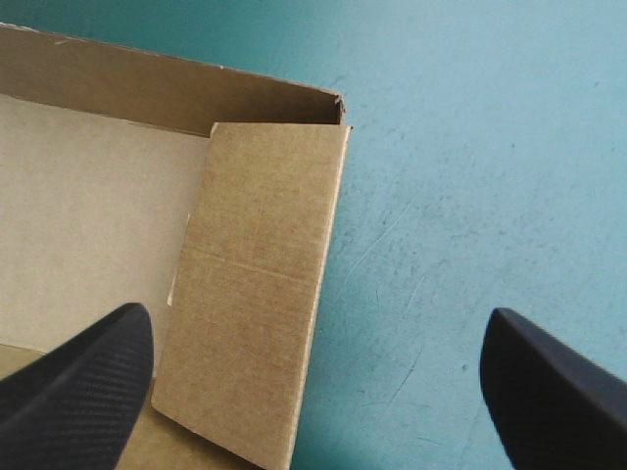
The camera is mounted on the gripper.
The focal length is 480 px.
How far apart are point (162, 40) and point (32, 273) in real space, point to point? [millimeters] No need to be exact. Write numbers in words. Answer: Two hundred four millimetres
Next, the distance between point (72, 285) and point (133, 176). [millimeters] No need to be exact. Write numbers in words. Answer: Eighty-nine millimetres
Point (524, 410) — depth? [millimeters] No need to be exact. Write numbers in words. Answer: One hundred one millimetres
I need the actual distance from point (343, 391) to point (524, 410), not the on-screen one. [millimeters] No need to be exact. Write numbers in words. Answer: Two hundred fifty-four millimetres
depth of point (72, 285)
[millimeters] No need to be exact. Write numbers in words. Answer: Three hundred fifty-two millimetres
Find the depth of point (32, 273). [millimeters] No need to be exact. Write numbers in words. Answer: Three hundred fifty-three millimetres
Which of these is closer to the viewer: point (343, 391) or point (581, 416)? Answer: Point (581, 416)
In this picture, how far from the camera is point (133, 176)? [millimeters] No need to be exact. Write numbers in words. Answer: Three hundred sixty-eight millimetres
